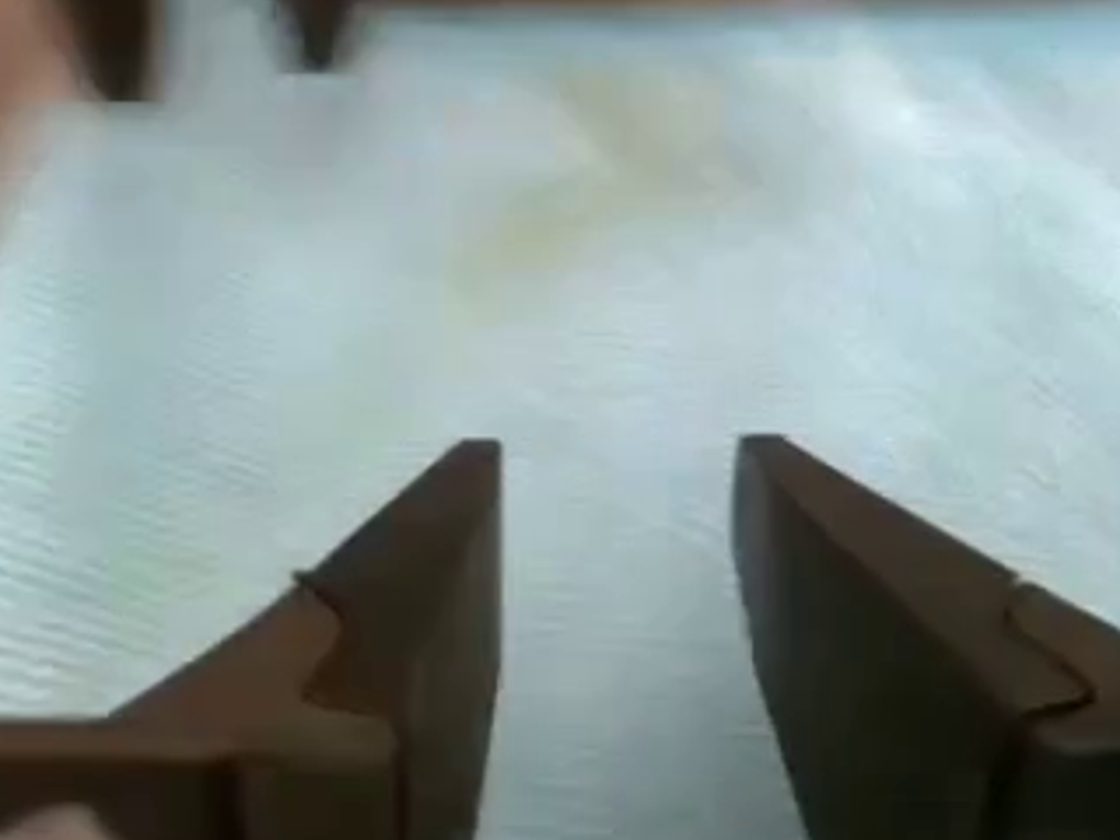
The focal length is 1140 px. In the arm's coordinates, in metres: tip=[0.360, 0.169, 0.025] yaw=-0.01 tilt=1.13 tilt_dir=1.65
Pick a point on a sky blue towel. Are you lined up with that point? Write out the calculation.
Sky blue towel: pixel (1009, 243)
Spot straight below the gripper: (642, 645)
Gap right in the picture ≈ 0.058 m
Gap up in the picture ≈ 0.059 m
Picture right, in the arm's axes = (cos(yaw), sin(yaw)) = (cos(-0.01), sin(-0.01)) = (1.000, -0.010)
Picture up, in the arm's axes = (-sin(yaw), cos(yaw)) = (0.010, 1.000)
Move = gap right · picture right + gap up · picture up = 0.058 · (1.000, -0.010) + 0.059 · (0.010, 1.000) = (0.059, 0.058) m
Target = tip + move = (0.360, 0.169) + (0.059, 0.058) = (0.419, 0.227) m
Distance to move = √(0.059² + 0.058²) = 0.083 m
Lined up (within 0.02 m)? 0.083 ≥ 0.02, so no
